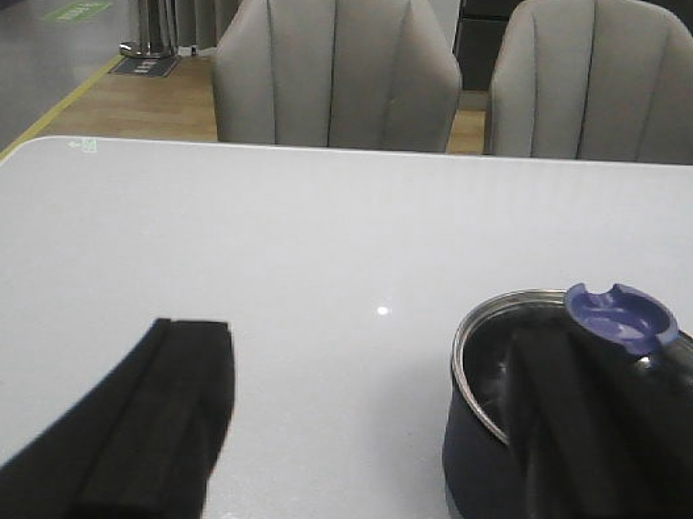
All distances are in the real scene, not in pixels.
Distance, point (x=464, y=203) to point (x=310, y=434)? 16 inches
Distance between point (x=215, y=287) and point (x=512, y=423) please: 20 inches
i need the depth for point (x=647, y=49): 49 inches
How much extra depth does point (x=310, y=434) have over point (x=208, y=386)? 14 inches
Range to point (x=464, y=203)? 30 inches
